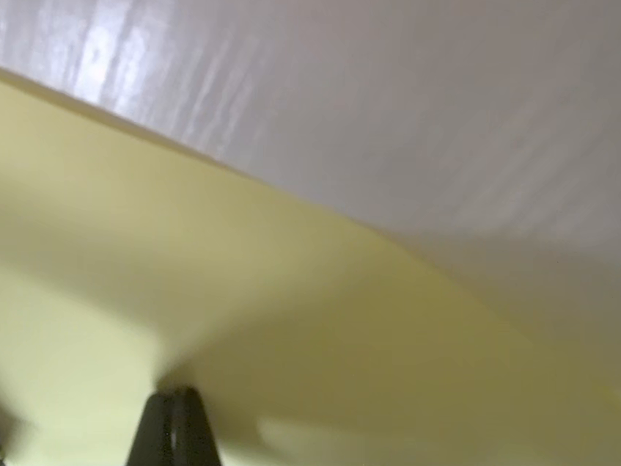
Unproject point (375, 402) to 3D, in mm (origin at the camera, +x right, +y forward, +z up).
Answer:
(9, 95, -26)

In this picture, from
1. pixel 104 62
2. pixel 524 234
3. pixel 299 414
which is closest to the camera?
pixel 104 62

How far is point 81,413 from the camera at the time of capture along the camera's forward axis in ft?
0.334

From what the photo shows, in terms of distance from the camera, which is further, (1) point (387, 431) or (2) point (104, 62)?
(1) point (387, 431)

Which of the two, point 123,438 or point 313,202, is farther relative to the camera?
point 123,438

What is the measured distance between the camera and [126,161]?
0.206ft

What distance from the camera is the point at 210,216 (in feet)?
0.226

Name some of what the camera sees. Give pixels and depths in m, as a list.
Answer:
- yellow paper [64,259]: 0.074 m

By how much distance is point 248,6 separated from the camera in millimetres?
51

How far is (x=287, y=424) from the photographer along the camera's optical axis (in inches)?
3.90

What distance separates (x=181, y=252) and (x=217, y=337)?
0.059ft

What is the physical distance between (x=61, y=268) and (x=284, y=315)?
3.6 centimetres

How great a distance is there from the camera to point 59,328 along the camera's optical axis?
0.278 ft

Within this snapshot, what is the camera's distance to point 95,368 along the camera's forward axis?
0.301 ft

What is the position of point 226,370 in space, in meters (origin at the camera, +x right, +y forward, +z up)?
(-0.015, 0.090, -0.022)

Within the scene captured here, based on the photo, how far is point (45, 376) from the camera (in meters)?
0.094

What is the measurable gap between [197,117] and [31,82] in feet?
0.072
